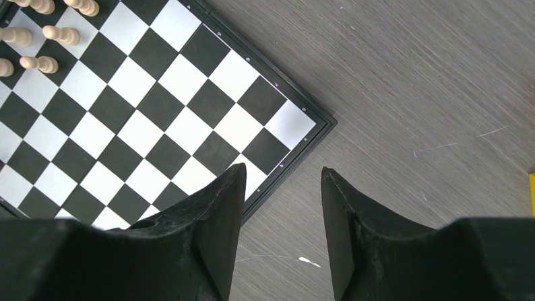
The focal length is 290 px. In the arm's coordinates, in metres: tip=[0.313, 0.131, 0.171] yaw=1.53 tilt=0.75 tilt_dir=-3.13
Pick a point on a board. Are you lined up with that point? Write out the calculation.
Board: pixel (165, 105)
Going straight down, the gripper lands at: (289, 139)
Gap right in the image ≈ -0.122 m
Gap up in the image ≈ 0.031 m
Image right, in the arm's axes = (cos(yaw), sin(yaw)) = (cos(1.53), sin(1.53)) = (0.041, 0.999)
Image up, in the arm's axes = (-sin(yaw), cos(yaw)) = (-0.999, 0.041)
Move = gap right × image right + gap up × image up = -0.122 × (0.041, 0.999) + 0.031 × (-0.999, 0.041) = (-0.036, -0.121) m
New position = tip + move = (0.313, 0.131) + (-0.036, -0.121) = (0.277, 0.010) m
Length of the move = √((-0.036)² + (-0.121)²) = 0.126 m
Lined up (within 0.02 m)? 0.126 ≥ 0.02, so no
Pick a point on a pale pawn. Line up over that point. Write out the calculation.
Pale pawn: pixel (64, 34)
Going straight down, the gripper lands at: (289, 139)
Gap right in the image ≈ -0.210 m
Gap up in the image ≈ 0.096 m
Image right, in the arm's axes = (cos(yaw), sin(yaw)) = (cos(1.53), sin(1.53)) = (0.041, 0.999)
Image up, in the arm's axes = (-sin(yaw), cos(yaw)) = (-0.999, 0.041)
Move = gap right × image right + gap up × image up = -0.210 × (0.041, 0.999) + 0.096 × (-0.999, 0.041) = (-0.105, -0.206) m
New position = tip + move = (0.313, 0.131) + (-0.105, -0.206) = (0.208, -0.075) m
Length of the move = √((-0.105)² + (-0.206)²) = 0.231 m
Lined up before the move (within 0.02 m)? 0.231 ≥ 0.02, so no
